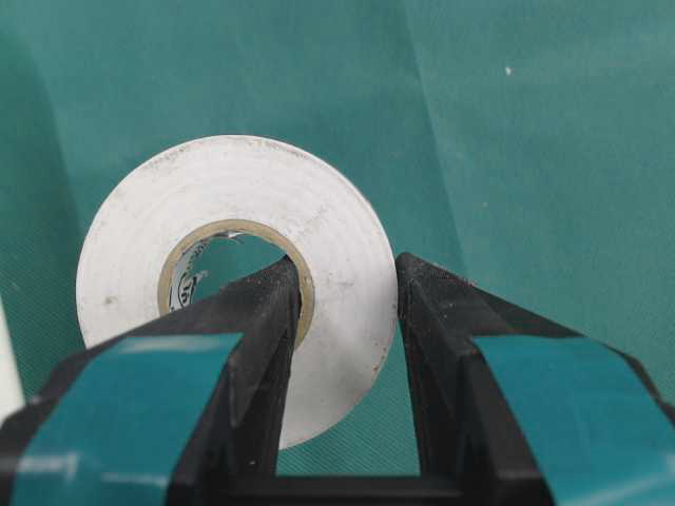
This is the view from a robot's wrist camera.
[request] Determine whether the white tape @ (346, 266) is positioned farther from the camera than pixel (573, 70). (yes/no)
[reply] No
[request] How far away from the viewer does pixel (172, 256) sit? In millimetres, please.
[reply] Around 139 mm
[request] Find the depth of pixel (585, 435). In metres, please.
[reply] Around 0.069 m
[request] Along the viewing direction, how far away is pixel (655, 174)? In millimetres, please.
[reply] Around 235 mm
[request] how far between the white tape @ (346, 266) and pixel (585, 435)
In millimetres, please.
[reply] Around 77 mm
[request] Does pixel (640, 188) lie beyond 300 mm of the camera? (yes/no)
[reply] No
